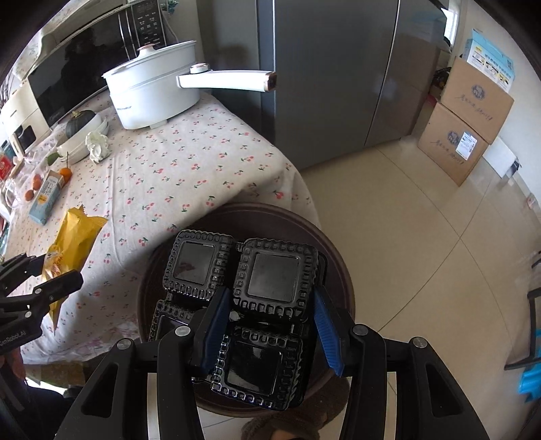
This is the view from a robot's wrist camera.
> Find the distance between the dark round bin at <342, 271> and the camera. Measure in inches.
9.0 inches, roughly.
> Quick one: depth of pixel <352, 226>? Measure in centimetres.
58.8 centimetres.
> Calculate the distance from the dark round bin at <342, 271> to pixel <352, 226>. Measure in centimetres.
It comes to 40.0 centimetres.
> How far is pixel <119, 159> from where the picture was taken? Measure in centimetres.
31.2 centimetres, roughly.
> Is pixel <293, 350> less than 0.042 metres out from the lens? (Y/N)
N.
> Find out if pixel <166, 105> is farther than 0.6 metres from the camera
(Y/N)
N.
